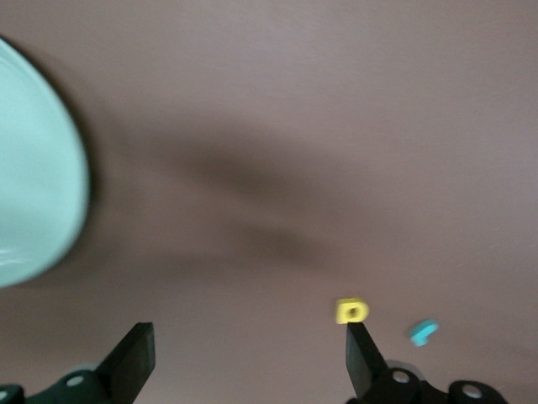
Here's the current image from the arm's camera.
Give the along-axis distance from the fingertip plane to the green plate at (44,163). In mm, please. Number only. 84
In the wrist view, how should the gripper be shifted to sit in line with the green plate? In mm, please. left 159, then up 86
